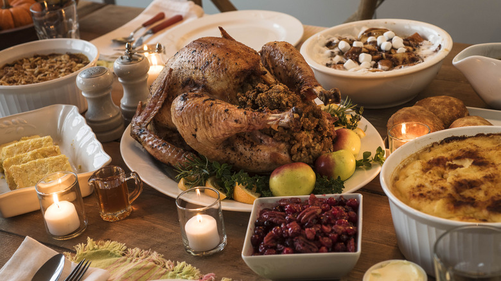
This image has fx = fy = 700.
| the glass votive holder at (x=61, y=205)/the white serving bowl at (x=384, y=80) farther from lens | white serving bowl |
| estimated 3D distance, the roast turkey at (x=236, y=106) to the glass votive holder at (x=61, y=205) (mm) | 286 |
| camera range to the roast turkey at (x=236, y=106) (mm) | 1018 |
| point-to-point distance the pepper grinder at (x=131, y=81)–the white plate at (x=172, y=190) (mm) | 306 |
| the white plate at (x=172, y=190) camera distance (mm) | 1023 |
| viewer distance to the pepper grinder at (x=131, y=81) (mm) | 1251 |
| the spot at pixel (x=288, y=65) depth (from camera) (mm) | 1119 |
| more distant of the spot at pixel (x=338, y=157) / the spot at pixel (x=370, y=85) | spot at pixel (x=370, y=85) |
